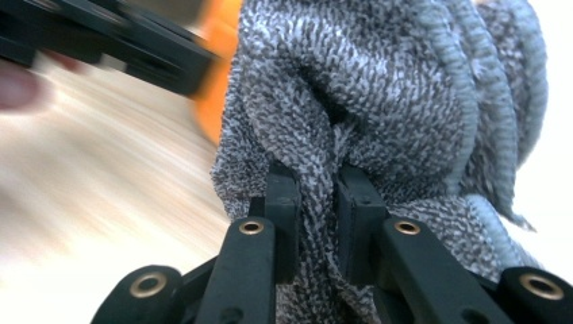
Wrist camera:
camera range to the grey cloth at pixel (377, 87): 81 millimetres
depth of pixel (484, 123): 85 millimetres
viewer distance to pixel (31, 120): 203 millimetres
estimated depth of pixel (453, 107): 82 millimetres
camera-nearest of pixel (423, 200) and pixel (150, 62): pixel (423, 200)
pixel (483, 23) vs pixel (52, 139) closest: pixel (483, 23)
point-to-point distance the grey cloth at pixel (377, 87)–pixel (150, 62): 96 millimetres
